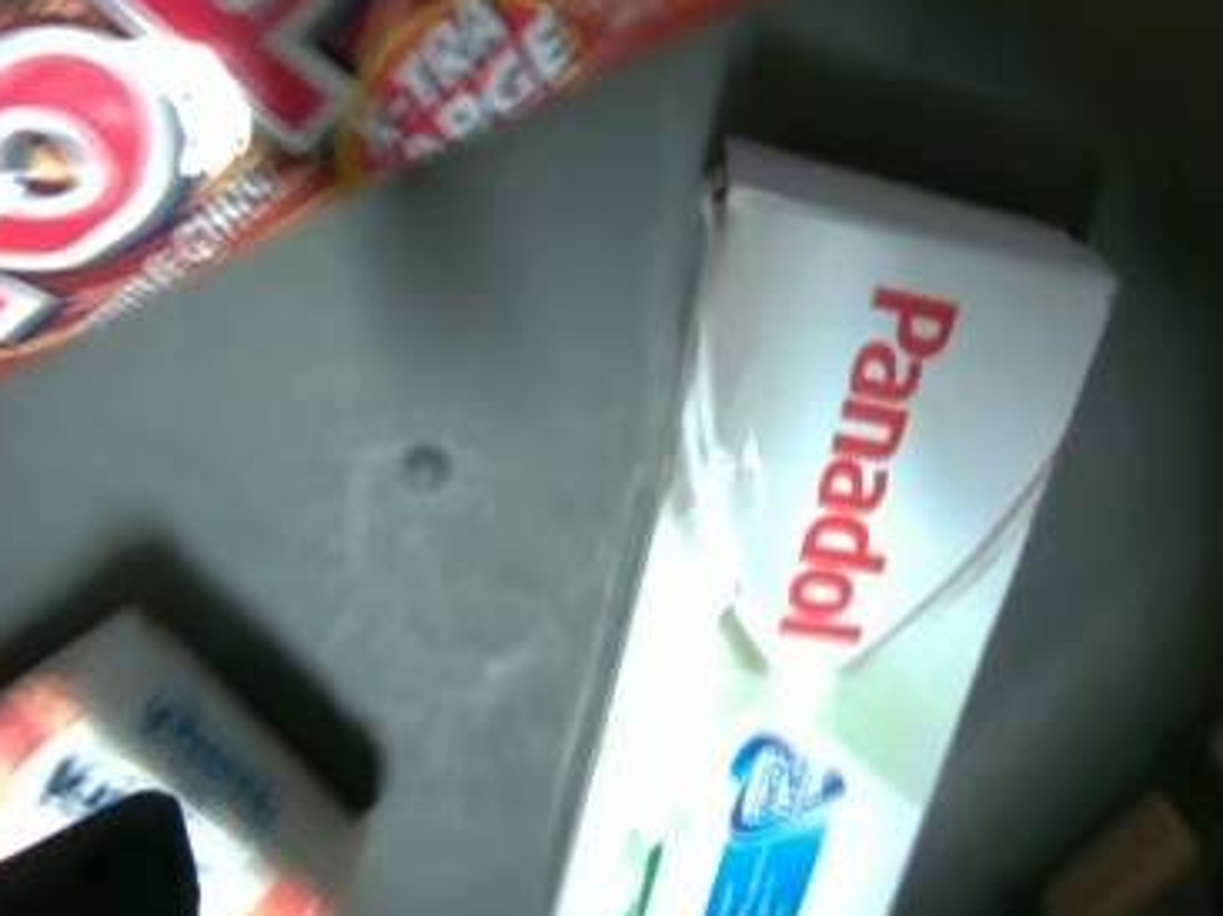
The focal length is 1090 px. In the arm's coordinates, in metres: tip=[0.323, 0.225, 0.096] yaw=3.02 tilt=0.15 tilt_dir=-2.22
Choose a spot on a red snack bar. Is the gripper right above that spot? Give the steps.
Red snack bar: at (302, 18)
Where the gripper would land: (679, 600)
Offset right in the picture: about -0.041 m
Offset up in the picture: about 0.071 m
Picture right, in the arm's axes = (cos(yaw), sin(yaw)) = (cos(3.02), sin(3.02)) = (-0.993, 0.121)
Picture up, in the arm's axes = (-sin(yaw), cos(yaw)) = (-0.121, -0.993)
Move = offset right * picture right + offset up * picture up = -0.041 * (-0.993, 0.121) + 0.071 * (-0.121, -0.993) = (0.032, -0.075) m
Goal = tip + move = (0.323, 0.225) + (0.032, -0.075) = (0.355, 0.150) m
Length of the move = sqrt(0.032^2 + (-0.075)^2) = 0.082 m
Lined up (within 0.02 m)? 0.082 >= 0.02, so no
